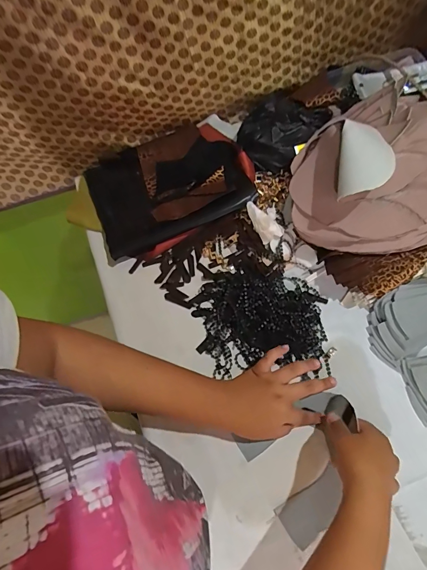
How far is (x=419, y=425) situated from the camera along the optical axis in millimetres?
440

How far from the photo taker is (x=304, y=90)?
1.922ft

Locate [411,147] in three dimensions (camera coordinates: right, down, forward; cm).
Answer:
(24.5, -17.0, 43.1)

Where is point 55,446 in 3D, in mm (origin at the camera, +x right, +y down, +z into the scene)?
(-81, 83, 178)

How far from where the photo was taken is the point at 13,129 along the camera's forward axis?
563mm

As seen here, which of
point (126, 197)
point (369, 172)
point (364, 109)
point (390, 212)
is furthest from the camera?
point (126, 197)

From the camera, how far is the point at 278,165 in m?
0.562

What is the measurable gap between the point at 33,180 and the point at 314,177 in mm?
543

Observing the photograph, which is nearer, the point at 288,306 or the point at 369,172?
the point at 369,172

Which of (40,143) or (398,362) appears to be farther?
(40,143)

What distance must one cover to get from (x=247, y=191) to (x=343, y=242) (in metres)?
0.164

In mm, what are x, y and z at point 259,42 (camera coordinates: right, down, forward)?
(71, -372, 533)

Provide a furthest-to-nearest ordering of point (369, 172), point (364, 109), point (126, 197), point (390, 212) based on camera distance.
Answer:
point (126, 197) > point (364, 109) > point (390, 212) > point (369, 172)

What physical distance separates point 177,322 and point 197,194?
0.686 ft

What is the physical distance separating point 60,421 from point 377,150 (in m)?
0.412

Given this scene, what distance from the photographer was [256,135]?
53.7cm

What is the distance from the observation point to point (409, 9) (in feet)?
1.856

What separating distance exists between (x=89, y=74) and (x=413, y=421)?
25.42 inches

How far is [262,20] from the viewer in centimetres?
50.0

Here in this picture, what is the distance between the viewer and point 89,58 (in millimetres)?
483

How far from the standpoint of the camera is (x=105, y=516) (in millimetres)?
178

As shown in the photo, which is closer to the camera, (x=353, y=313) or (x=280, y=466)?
(x=280, y=466)

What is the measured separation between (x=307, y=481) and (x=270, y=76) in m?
0.627
